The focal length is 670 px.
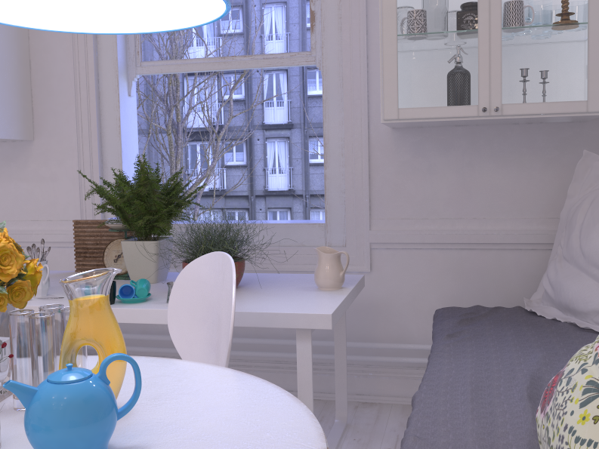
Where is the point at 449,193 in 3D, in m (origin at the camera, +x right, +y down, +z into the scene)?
(0.66, -0.14, 2.94)

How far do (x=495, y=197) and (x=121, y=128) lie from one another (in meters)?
1.82

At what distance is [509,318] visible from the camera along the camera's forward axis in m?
2.53

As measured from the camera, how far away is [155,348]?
327 cm

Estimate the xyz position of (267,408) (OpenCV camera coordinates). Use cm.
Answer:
(-6, 34, 125)

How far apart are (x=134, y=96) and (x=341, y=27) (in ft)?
3.78

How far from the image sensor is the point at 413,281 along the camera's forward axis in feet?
9.89

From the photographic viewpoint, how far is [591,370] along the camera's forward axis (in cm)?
112

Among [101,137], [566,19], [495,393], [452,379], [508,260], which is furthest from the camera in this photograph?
[101,137]

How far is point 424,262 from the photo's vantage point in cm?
300

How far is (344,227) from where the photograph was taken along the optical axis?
10.2ft

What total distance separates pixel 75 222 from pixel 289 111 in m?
3.74

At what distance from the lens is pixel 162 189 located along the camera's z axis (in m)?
2.76

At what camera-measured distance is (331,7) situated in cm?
302

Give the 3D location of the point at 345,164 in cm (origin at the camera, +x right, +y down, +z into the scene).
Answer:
(21, -27, 304)

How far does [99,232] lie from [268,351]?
959mm

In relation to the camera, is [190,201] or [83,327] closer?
[83,327]

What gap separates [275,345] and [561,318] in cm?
133

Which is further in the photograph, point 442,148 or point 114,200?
point 442,148

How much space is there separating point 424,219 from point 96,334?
6.56 feet

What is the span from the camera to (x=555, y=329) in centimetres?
235

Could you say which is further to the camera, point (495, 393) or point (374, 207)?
point (374, 207)

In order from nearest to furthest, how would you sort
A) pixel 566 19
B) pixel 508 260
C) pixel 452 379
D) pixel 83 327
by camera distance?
pixel 83 327 < pixel 452 379 < pixel 566 19 < pixel 508 260
